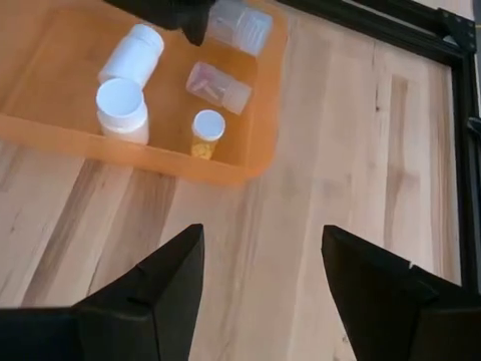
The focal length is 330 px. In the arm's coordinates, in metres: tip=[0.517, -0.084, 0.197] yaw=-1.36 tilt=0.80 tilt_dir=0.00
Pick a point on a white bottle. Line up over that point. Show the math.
White bottle: pixel (132, 63)
Spot straight below the gripper: (200, 291)
Error right in the picture: about -0.078 m
Error up in the picture: about 0.190 m
Picture right, in the arm's axes = (cos(yaw), sin(yaw)) = (cos(-1.36), sin(-1.36)) = (0.209, -0.978)
Picture up, in the arm's axes = (-sin(yaw), cos(yaw)) = (0.978, 0.209)
Move = error right * picture right + error up * picture up = -0.078 * (0.209, -0.978) + 0.190 * (0.978, 0.209) = (0.170, 0.116) m
Goal = tip + move = (0.517, -0.084) + (0.170, 0.116) = (0.687, 0.032) m
Length of the move = sqrt(0.170^2 + 0.116^2) = 0.206 m
Lined up before the move (within 0.02 m)? 0.206 >= 0.02, so no
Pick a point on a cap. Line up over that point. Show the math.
Cap: pixel (207, 126)
Spot straight below the gripper: (200, 291)
Error right in the picture: about -0.008 m, ignoring height (the point only appears right of the landing spot because of the viewpoint)
Error up in the picture: about 0.123 m
Picture right, in the arm's axes = (cos(yaw), sin(yaw)) = (cos(-1.36), sin(-1.36)) = (0.209, -0.978)
Picture up, in the arm's axes = (-sin(yaw), cos(yaw)) = (0.978, 0.209)
Move = error right * picture right + error up * picture up = -0.008 * (0.209, -0.978) + 0.123 * (0.978, 0.209) = (0.119, 0.034) m
Goal = tip + move = (0.517, -0.084) + (0.119, 0.034) = (0.636, -0.050) m
Length of the move = sqrt(0.119^2 + 0.034^2) = 0.124 m
Lined up before the move (within 0.02 m)? 0.124 >= 0.02, so no
